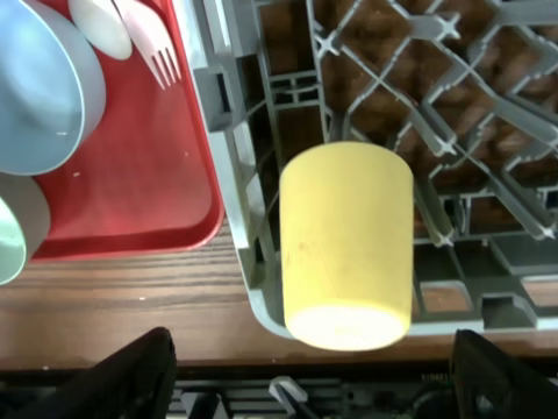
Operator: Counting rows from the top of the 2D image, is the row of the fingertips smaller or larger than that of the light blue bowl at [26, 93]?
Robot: Larger
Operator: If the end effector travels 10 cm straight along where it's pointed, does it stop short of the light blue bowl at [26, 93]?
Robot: Yes
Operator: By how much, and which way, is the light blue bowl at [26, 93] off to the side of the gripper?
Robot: Left 21.7 cm
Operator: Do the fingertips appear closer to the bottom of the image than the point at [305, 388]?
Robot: No
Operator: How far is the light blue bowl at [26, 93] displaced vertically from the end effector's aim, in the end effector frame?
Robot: Up 3.3 cm
